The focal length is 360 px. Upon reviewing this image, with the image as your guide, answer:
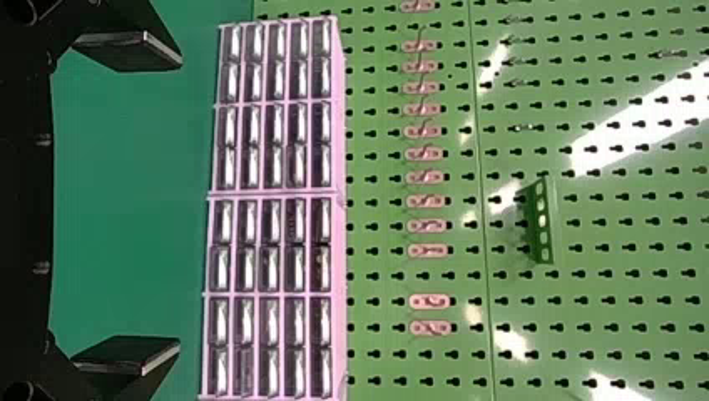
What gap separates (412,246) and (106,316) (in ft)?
1.678

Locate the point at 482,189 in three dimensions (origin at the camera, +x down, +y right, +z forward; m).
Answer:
(-0.029, 0.256, 0.732)

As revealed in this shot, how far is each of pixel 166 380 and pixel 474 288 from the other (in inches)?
21.25

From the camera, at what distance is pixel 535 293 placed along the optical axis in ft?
2.263

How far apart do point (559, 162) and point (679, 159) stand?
0.756ft

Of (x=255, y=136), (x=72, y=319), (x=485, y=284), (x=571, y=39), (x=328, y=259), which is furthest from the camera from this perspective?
(x=571, y=39)

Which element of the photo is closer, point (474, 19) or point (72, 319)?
point (72, 319)

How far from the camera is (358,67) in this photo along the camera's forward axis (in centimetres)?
80.0

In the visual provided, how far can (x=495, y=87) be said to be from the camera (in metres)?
0.764

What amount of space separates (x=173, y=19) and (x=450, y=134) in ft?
1.760

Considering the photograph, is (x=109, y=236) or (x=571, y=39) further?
(x=571, y=39)

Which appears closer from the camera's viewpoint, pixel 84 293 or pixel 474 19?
pixel 84 293

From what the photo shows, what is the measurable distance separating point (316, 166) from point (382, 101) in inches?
10.28

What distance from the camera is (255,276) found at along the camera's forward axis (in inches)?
23.11

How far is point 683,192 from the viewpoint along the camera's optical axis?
69.6 centimetres

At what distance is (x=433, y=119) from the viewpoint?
765 mm

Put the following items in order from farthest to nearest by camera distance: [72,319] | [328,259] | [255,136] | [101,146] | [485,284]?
[485,284]
[255,136]
[328,259]
[101,146]
[72,319]

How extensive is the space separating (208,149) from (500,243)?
57.6 cm

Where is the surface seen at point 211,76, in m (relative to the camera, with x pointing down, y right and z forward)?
(-0.229, -0.258, 0.641)

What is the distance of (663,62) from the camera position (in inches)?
29.17

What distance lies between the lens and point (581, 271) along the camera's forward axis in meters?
0.695

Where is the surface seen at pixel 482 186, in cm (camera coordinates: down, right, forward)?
(-3.6, 25.6, 73.3)

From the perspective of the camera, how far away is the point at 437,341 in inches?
27.25
